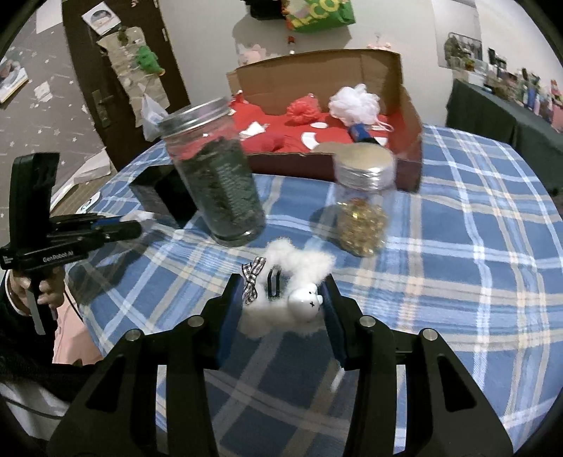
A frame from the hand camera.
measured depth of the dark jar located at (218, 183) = 15.6 cm
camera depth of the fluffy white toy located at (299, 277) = 10.9 cm
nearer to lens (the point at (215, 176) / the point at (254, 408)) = the point at (254, 408)
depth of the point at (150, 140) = 120.7 cm
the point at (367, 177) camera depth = 11.7 cm
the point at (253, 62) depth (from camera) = 101.5 cm
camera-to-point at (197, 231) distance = 22.7 cm
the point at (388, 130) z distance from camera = 30.7 cm
